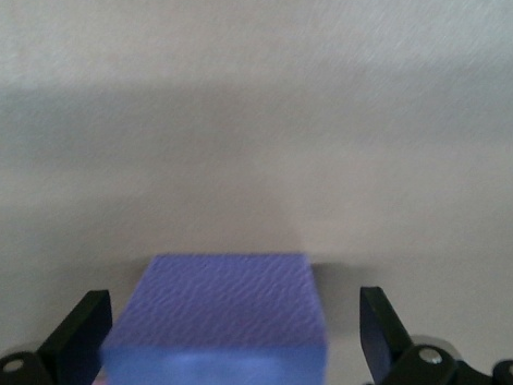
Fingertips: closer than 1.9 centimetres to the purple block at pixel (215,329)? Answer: no
